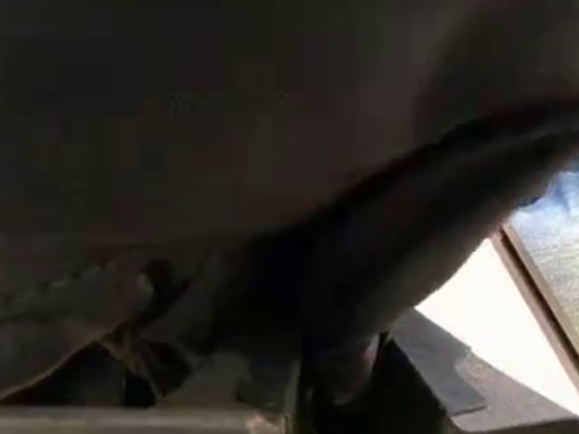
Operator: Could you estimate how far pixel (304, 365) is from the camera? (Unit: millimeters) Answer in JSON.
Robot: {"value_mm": 76}
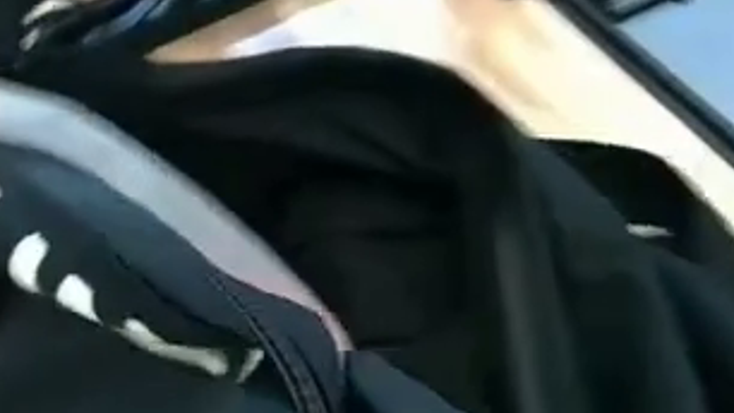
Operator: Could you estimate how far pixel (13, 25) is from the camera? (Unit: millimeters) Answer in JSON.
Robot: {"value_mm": 314}
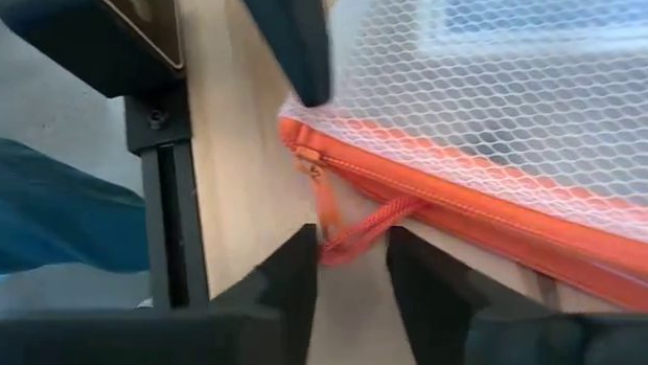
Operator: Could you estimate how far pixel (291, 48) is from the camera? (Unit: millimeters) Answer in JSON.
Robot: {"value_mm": 68}
